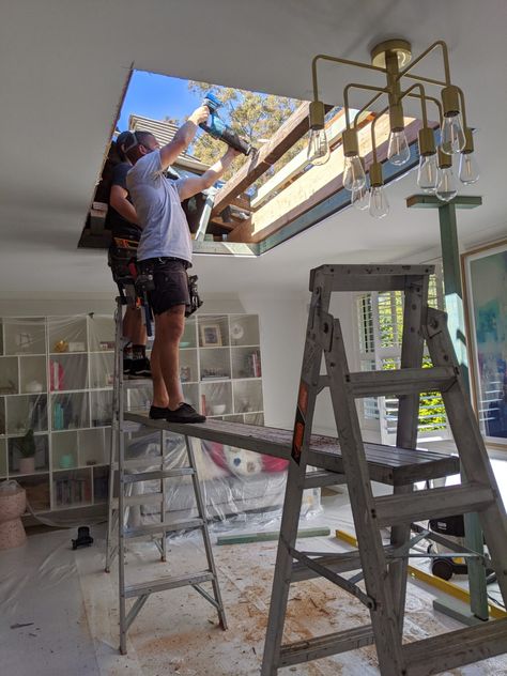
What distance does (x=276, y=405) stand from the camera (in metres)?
6.02

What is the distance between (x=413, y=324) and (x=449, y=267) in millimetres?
1480

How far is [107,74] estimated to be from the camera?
1622 millimetres

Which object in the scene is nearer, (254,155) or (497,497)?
(497,497)

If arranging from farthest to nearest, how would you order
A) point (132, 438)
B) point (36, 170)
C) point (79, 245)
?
point (132, 438)
point (79, 245)
point (36, 170)

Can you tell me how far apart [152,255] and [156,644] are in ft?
6.79

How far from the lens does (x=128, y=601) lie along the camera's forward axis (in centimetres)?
327

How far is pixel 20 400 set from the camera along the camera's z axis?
4.96m

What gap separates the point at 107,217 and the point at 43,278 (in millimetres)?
1586

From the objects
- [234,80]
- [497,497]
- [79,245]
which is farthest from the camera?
[79,245]

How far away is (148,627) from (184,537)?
1.54 m

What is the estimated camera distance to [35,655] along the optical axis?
8.75 feet

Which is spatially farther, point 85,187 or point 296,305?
point 296,305

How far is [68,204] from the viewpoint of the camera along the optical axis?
2.68 m

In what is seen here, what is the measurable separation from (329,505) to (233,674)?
2810mm

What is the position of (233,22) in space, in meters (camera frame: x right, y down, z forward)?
(-0.06, -0.88, 1.41)

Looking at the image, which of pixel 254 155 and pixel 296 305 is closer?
pixel 254 155

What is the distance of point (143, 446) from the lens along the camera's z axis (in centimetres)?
511

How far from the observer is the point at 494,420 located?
12.0ft

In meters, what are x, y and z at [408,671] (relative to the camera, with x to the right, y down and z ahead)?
(0.29, 0.62, 0.94)

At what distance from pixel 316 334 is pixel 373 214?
96 centimetres

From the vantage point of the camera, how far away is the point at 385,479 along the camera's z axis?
3.59 ft

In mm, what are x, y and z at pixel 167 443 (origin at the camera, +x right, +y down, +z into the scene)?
(-860, 1052, 5023)
